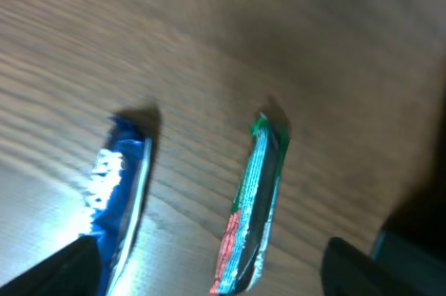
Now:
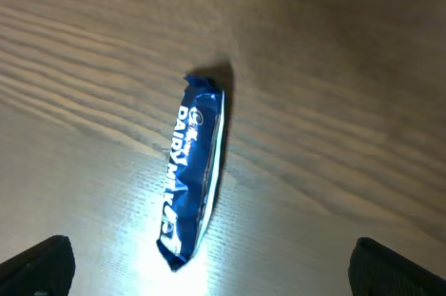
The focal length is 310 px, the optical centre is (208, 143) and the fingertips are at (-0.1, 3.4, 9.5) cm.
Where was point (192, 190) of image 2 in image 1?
[108, 235]
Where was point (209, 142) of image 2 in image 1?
[130, 187]
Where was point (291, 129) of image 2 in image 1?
[213, 177]
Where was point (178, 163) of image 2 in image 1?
[96, 207]
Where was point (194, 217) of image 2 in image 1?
[108, 262]
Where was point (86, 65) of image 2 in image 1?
[0, 91]
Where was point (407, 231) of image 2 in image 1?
[312, 278]
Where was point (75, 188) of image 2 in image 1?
out of view
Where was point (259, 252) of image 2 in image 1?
out of view
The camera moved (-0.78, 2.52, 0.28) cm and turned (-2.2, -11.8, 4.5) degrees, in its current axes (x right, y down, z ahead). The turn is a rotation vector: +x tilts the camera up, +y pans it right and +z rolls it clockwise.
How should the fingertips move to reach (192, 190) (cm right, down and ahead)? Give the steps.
In image 1: (108, 235)
Lens distortion: small
Without the rotation = (108, 235) rotated by (2.2, 11.8, -4.5) degrees = (182, 223)
Disparity in y = 223 − 190 = 33 px
Pixels from centre = 223 − 143 = 80 px
Depth = (focal length × move down − pixels from centre × move ahead) ÷ disparity = (310 × 2.52 − 80 × 0.28) ÷ 33 = (781.2 − 22.4) ÷ 33 = 758.8 ÷ 33 = 23.0 cm
Right of the camera = (x − centre x) × depth ÷ focal length = (192 − 208) × 23.0 ÷ 310 = -1.2 cm
Down from the camera = (y − centre y) × depth ÷ focal length = (190 − 143) × 23.0 ÷ 310 = 3.5 cm
From the fingertips = (right, down, depth) − fingertips = (-1.2, 3.5, 23.0) − (-0.1, 3.4, 9.5) = (-1.1, 0.1, 13.5) cm
Between the fingers? no
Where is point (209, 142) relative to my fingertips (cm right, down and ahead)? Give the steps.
In image 1: (130, 187)
Lens distortion: small
Without the rotation = (130, 187) rotated by (2.2, 11.8, -4.5) degrees = (199, 177)
Disparity in y = 177 − 142 = 35 px
Pixels from centre = 177 − 143 = 34 px
Depth = (focal length × move down − pixels from centre × move ahead) ÷ disparity = (310 × 2.52 − 34 × 0.28) ÷ 35 = (781.2 − 9.52) ÷ 35 = 771.68 ÷ 35 = 22.0 cm
Right of the camera = (x − centre x) × depth ÷ focal length = (209 − 208) × 22.0 ÷ 310 = 0.1 cm
Down from the camera = (y − centre y) × depth ÷ focal length = (142 − 143) × 22.0 ÷ 310 = -0.1 cm
From the fingertips = (right, down, depth) − fingertips = (0.1, -0.1, 22.0) − (-0.1, 3.4, 9.5) = (0.2, -3.5, 12.5) cm
Between the fingers? no
